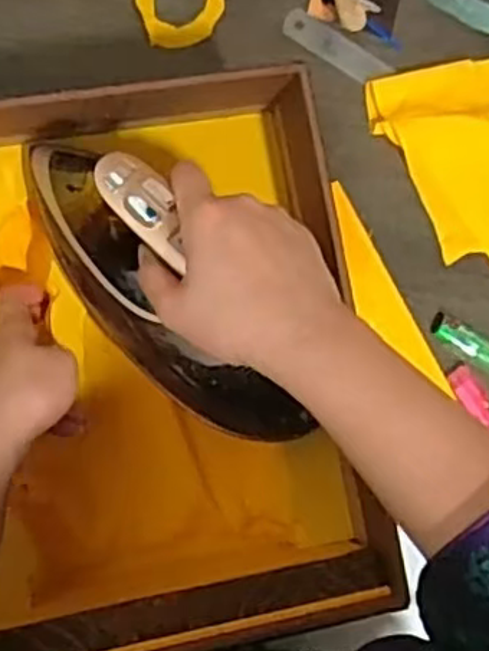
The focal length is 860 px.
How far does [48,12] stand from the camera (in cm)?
69.5

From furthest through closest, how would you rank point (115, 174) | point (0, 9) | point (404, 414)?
point (0, 9), point (115, 174), point (404, 414)

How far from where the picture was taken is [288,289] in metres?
0.432

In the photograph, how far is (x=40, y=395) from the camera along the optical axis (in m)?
0.493

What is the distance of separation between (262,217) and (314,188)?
0.124 meters

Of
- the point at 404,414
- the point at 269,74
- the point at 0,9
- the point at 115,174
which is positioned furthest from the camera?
the point at 0,9

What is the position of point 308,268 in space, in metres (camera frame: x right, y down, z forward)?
(0.033, -0.029, 0.451)

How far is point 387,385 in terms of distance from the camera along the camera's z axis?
1.326 ft

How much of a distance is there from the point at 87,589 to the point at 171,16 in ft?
1.537

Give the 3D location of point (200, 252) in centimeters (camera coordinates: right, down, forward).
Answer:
(-2.3, -3.7, 44.4)

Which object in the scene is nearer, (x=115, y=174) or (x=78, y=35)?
(x=115, y=174)

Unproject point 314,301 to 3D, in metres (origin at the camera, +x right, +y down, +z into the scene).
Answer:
(0.034, -0.012, 0.431)

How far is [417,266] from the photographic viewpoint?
2.432 feet

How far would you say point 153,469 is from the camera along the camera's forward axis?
630 millimetres

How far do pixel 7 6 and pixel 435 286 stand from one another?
1.371 feet

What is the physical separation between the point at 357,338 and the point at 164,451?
25.6 centimetres

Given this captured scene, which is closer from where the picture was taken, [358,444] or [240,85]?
[358,444]

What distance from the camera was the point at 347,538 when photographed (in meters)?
0.597

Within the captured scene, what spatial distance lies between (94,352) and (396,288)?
267 mm

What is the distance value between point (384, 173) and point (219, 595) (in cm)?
38.4

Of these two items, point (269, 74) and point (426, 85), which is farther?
point (426, 85)

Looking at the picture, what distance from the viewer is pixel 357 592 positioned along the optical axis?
1.794 feet

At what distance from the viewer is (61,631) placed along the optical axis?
50.9 cm
